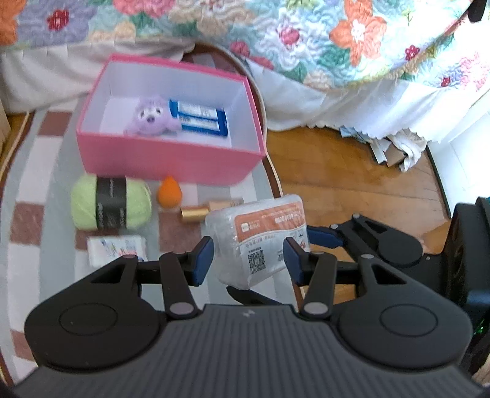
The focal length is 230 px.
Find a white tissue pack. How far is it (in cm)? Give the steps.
Position in the image: (249, 234)
Edge pixels: (250, 202), (266, 278)
Size in pixels = √((266 − 250)² + (278 − 202)²) = 78 px
True size ≈ 5.4 cm
Depth = focal length × true size / size in pixels = 230 × 5.4 / 78 = 15.9 cm
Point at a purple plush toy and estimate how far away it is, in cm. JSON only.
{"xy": [152, 119], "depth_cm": 37.3}
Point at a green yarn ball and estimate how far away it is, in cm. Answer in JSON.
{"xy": [138, 197], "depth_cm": 27.6}
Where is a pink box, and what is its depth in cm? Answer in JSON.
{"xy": [191, 156], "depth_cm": 32.2}
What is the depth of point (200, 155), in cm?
32.1
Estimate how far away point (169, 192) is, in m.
0.332
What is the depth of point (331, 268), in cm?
8.5
